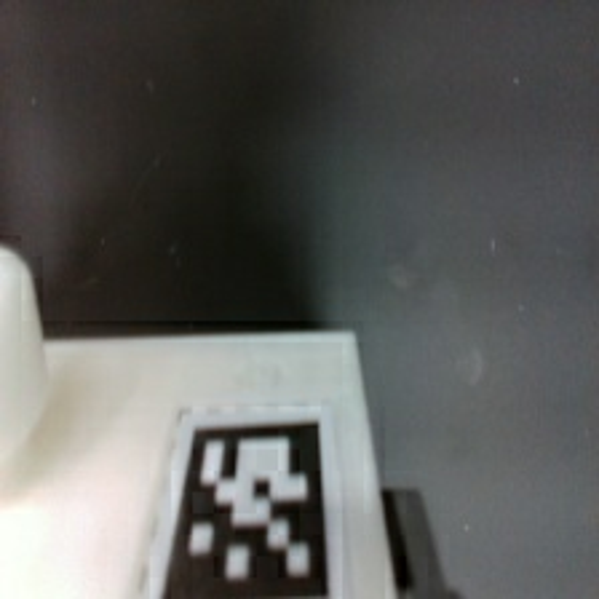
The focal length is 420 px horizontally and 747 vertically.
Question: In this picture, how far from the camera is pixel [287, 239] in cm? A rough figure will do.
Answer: About 13 centimeters.

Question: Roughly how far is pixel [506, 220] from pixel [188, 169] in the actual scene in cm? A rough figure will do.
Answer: About 10 centimeters.

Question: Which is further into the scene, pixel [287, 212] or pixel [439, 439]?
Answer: Pixel [439, 439].

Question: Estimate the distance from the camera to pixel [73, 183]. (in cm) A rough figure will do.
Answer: About 12 centimeters.

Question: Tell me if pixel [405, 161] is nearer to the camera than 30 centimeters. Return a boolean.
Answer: True

